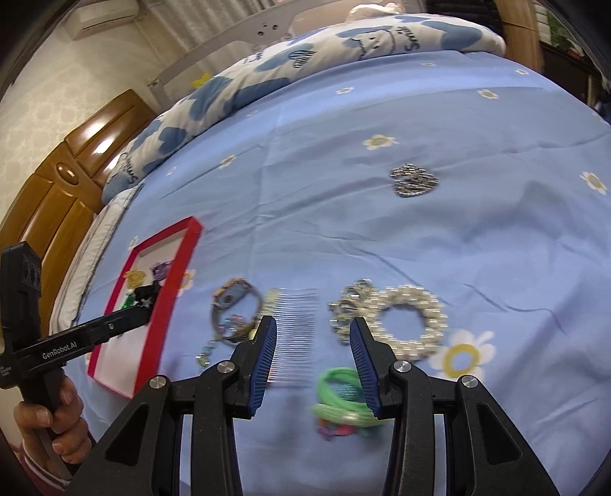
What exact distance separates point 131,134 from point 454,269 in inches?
70.77

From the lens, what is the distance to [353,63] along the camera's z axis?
567 millimetres

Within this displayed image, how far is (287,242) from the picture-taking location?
254 mm

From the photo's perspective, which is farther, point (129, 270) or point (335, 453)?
point (129, 270)

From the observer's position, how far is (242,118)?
0.65 metres

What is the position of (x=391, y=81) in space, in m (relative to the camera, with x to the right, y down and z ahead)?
(0.204, -0.453, 0.432)

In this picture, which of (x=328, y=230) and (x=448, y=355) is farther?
(x=328, y=230)

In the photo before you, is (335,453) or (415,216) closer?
(335,453)

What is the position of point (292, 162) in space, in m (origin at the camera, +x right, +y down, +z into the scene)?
(-0.028, -0.157, 0.346)

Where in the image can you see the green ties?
[339,397]

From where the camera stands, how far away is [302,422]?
14.0 cm

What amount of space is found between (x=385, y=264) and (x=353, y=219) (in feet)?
0.22

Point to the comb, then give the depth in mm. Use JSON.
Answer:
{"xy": [296, 320], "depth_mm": 193}

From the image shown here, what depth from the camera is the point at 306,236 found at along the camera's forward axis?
9.75 inches

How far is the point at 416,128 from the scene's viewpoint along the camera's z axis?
287mm

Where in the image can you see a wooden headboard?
[68,179]

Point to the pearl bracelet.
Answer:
(414, 322)

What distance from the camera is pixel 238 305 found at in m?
0.23

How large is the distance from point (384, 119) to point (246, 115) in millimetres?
533

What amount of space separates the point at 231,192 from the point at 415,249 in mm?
312

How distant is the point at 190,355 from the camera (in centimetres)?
21.4
